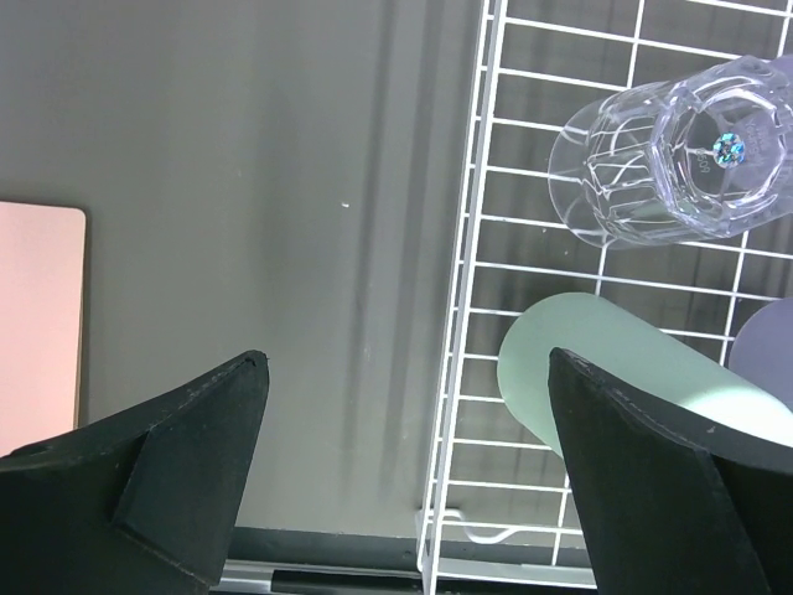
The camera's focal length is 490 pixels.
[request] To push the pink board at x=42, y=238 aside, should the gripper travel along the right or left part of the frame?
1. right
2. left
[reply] 2.
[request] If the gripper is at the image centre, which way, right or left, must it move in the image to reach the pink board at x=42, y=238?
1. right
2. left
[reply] 2.
